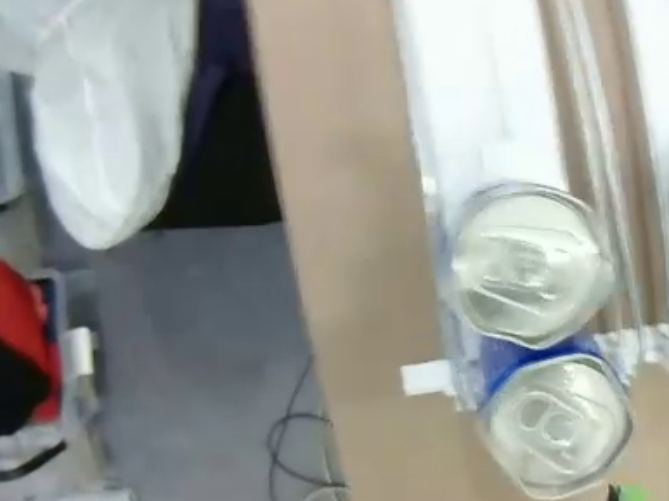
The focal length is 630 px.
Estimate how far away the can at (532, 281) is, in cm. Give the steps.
Real span ≈ 5.1 cm
Opposite edges: (532, 186), (532, 347)
Span in pixels = 347 - 186 = 161 px
Distance from the camera = focal length * real span / span in pixels = 630 * 5.1 / 161 = 20.0 cm
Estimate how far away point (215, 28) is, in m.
0.75
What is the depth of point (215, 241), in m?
1.29
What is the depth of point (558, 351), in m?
0.20
